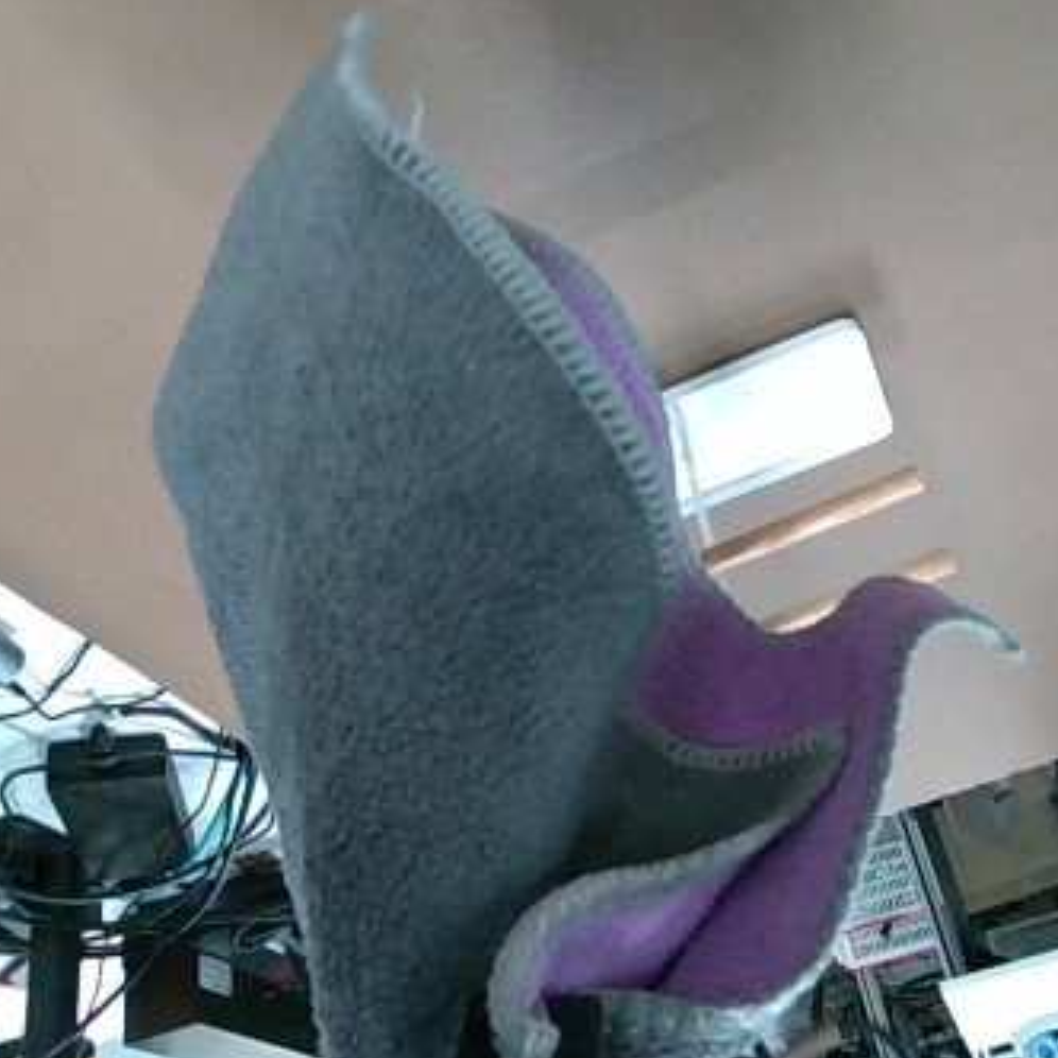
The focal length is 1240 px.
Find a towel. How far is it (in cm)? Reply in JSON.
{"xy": [559, 775], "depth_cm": 16.9}
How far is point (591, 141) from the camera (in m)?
0.522
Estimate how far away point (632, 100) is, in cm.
50.9
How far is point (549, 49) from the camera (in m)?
0.483
